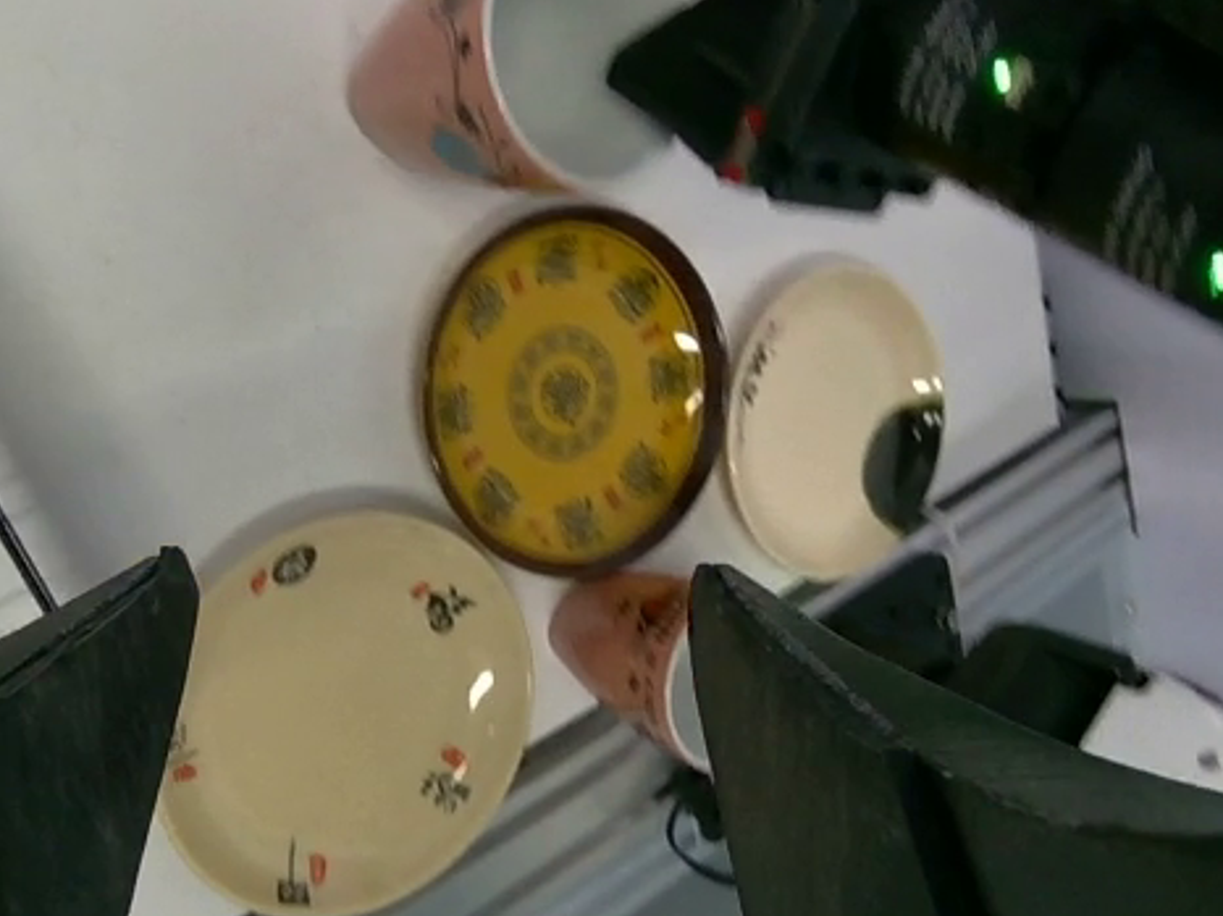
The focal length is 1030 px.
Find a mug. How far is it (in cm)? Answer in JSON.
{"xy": [478, 82], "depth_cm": 29.1}
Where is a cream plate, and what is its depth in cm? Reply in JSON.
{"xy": [352, 733], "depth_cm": 39.2}
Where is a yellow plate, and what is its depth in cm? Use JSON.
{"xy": [573, 366], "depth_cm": 42.9}
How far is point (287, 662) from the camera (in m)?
0.375
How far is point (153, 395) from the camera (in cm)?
34.8
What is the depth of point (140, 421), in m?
0.346
